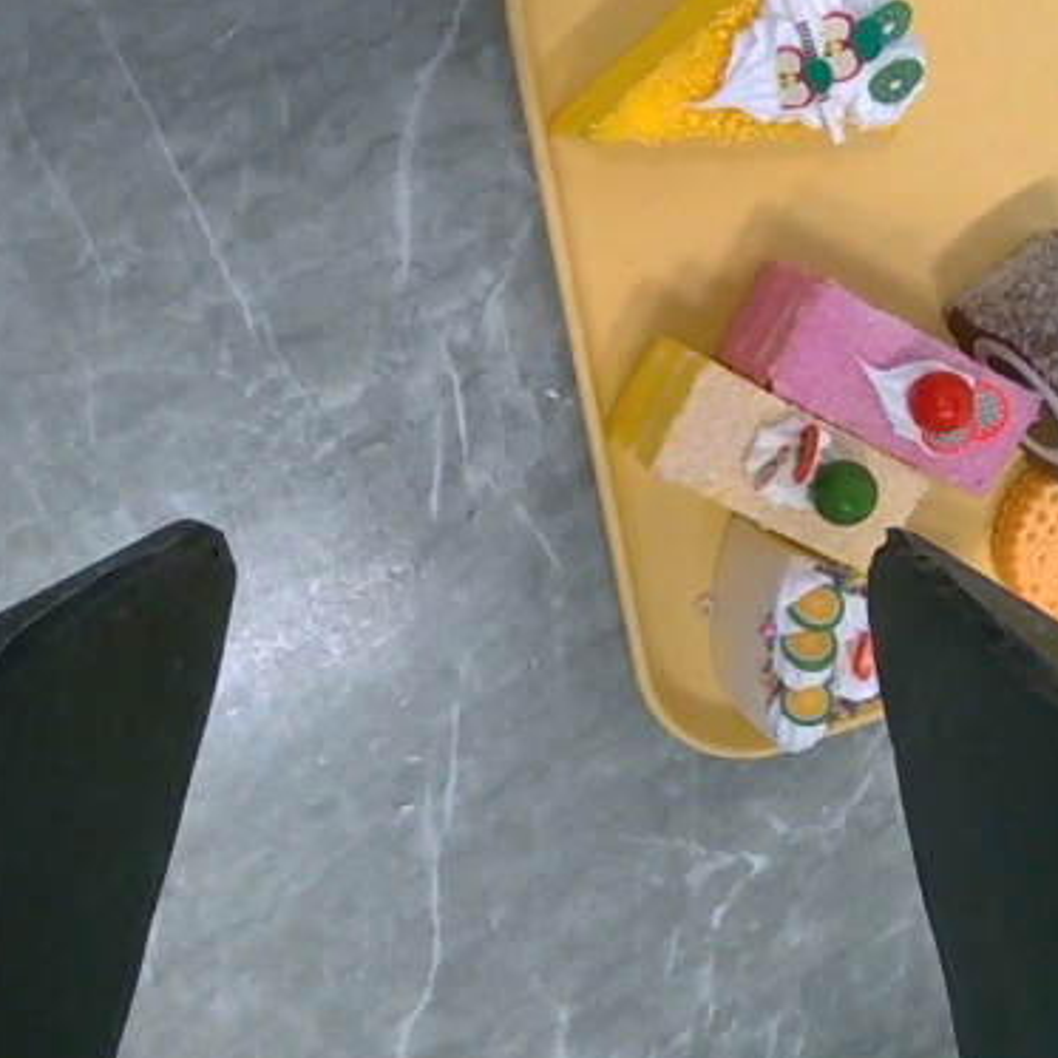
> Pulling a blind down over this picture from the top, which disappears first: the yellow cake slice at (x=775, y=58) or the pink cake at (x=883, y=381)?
the yellow cake slice
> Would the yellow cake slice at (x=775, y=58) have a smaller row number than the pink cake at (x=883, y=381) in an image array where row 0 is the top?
yes
